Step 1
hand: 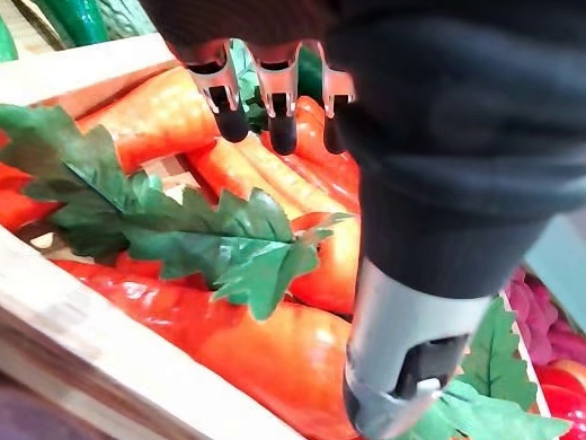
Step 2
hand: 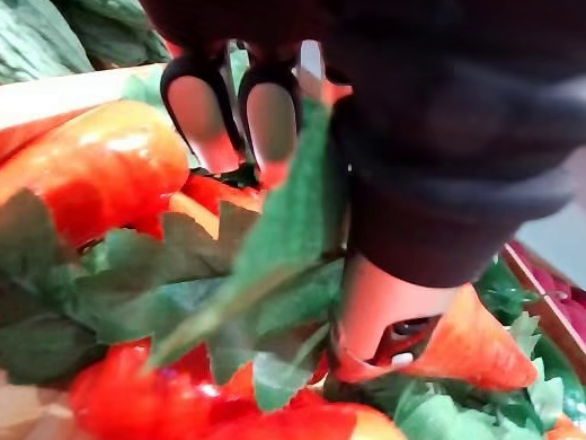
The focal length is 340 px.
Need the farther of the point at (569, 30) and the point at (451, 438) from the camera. the point at (451, 438)
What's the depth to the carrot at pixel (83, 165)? around 102 millimetres
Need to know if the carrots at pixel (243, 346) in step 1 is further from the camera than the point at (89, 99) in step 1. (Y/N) N
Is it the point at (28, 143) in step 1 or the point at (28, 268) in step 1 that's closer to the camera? the point at (28, 268) in step 1
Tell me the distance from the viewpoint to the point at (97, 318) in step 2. around 101 millimetres
